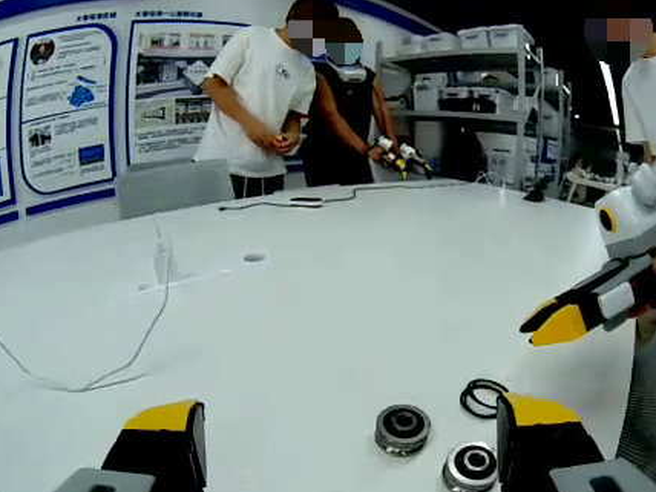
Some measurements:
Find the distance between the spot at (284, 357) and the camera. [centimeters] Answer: 32.5 cm.
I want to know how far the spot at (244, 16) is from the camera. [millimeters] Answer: 1887 mm.
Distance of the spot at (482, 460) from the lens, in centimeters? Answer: 16.9 cm.
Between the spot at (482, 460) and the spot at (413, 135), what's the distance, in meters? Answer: 3.262 m.
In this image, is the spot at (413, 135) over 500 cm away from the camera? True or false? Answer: False.
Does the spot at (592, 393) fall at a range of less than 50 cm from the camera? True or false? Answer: True.
